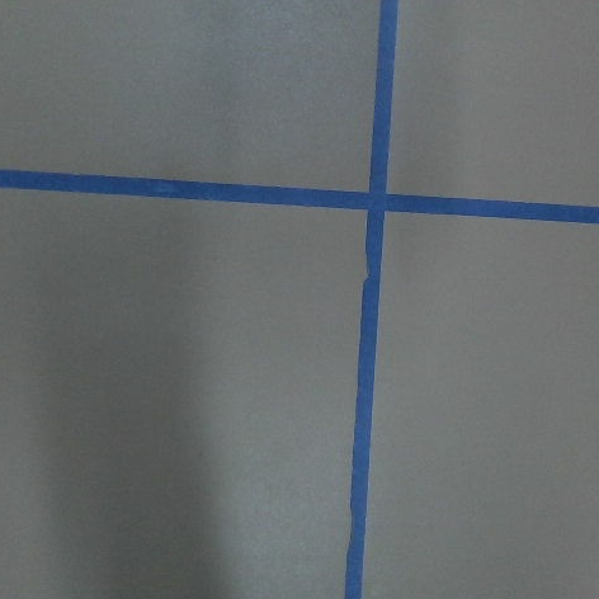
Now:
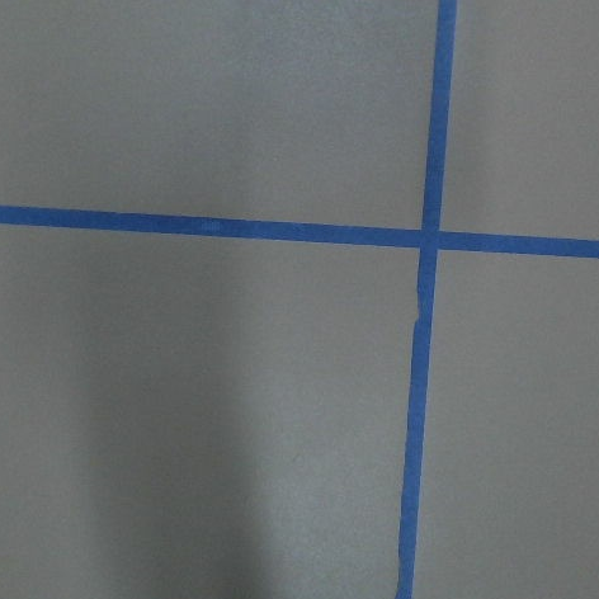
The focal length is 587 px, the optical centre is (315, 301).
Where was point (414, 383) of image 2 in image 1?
[364, 340]
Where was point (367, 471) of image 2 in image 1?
[319, 426]
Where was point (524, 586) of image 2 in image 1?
[472, 537]
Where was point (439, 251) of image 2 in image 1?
[386, 213]
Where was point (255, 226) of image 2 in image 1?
[209, 188]
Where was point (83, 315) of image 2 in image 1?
[39, 275]
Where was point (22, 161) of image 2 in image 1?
out of view
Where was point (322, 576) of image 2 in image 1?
[277, 531]
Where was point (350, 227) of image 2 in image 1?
[301, 190]
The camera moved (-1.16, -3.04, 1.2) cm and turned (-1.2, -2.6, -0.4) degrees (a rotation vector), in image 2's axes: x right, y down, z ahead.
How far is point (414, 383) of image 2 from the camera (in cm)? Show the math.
Match in image 1: (364, 340)
Lens distortion: small
With the camera's turn undone = (364, 340) rotated by (1.2, 2.6, 0.4) degrees = (391, 328)
Parallax in y = 328 - 383 = -55 px
Pixels from centre = 328 - 301 = 27 px
Depth = (focal length * move down - pixels from centre * move ahead) / parallax = (587 * (-3.04) - 27 * 1.2) / (-55) = (-1784.48 - 32.4) / (-55) = -1816.88 / (-55) = 33.0 cm
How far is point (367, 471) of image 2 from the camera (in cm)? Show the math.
Match in image 1: (319, 426)
Lens distortion: small
With the camera's turn undone = (319, 426) rotated by (1.2, 2.6, 0.4) degrees = (345, 413)
Parallax in y = 413 - 471 = -58 px
Pixels from centre = 413 - 301 = 112 px
Depth = (focal length * move down - pixels from centre * move ahead) / parallax = (587 * (-3.04) - 112 * 1.2) / (-58) = (-1784.48 - 134.4) / (-58) = -1918.88 / (-58) = 33.1 cm
